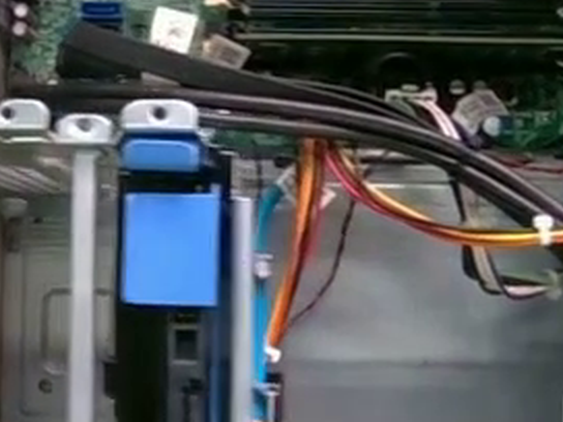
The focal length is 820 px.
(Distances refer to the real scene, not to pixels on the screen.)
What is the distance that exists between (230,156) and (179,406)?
6.2cm

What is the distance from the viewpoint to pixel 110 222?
19.9 centimetres

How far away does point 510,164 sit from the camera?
33.5 cm

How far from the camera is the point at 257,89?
266mm

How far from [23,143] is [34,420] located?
0.168 meters

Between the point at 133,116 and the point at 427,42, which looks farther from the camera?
the point at 427,42

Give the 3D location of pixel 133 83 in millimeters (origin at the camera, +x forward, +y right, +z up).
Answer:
(266, -48, 41)

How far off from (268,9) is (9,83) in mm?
108

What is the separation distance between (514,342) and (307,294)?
8.9cm

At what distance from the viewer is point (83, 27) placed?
270mm

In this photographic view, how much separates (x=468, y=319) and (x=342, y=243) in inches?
2.44

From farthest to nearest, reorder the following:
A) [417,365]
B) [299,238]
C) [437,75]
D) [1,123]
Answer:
[417,365] → [437,75] → [299,238] → [1,123]

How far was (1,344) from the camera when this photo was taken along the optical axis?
0.329 m

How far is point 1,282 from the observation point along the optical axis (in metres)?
0.332

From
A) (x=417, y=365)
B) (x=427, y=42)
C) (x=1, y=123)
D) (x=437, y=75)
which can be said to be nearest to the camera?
(x=1, y=123)

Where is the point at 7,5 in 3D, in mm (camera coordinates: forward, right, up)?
(327, -111, 83)

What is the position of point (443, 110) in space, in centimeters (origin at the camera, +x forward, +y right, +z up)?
(32.6, 6.3, 3.9)

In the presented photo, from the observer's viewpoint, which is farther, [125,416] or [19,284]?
[19,284]

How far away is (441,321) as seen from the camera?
34.8 cm

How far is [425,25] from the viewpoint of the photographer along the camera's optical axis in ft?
1.107

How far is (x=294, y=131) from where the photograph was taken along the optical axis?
0.266m

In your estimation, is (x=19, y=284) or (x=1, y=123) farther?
(x=19, y=284)

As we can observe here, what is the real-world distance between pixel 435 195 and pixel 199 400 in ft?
0.610
